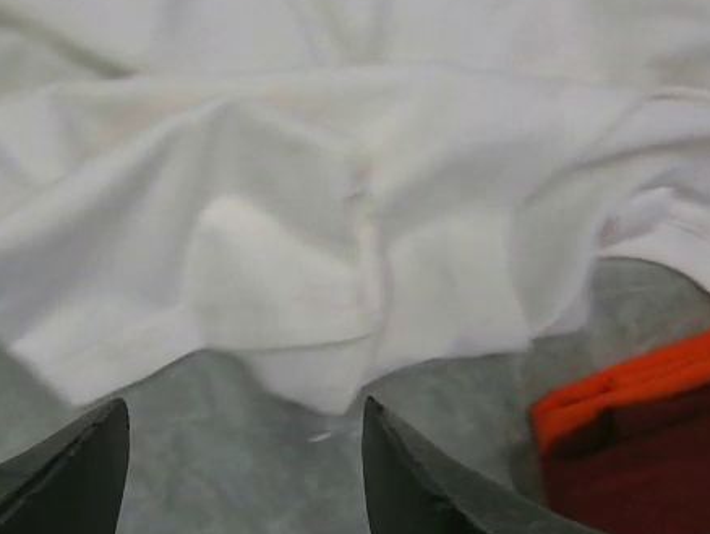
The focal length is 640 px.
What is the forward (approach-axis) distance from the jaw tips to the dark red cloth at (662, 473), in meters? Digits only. 0.05
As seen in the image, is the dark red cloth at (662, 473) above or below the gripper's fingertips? below
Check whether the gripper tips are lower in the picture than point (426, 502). no
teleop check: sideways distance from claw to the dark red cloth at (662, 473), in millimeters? right 174
